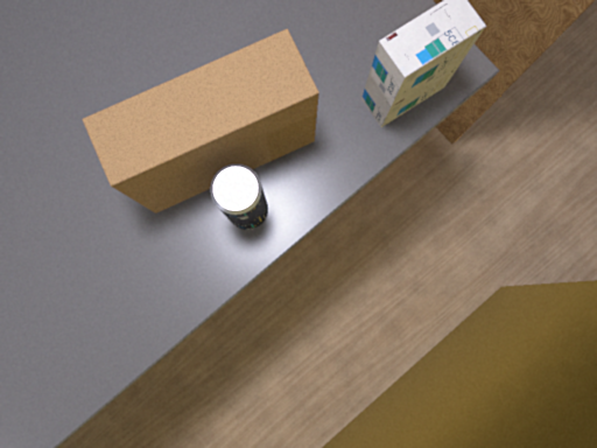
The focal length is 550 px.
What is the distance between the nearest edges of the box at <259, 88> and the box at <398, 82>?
~79 millimeters
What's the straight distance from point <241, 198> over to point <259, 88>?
~112 millimeters
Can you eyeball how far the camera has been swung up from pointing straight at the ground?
~8 deg
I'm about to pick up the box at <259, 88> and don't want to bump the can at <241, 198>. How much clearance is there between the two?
~18 millimeters
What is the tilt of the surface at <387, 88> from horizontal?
~90 deg
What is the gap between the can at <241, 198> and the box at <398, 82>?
~176 millimeters
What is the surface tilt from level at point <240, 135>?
~90 deg
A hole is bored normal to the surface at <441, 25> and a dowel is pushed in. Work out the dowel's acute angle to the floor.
~90 deg
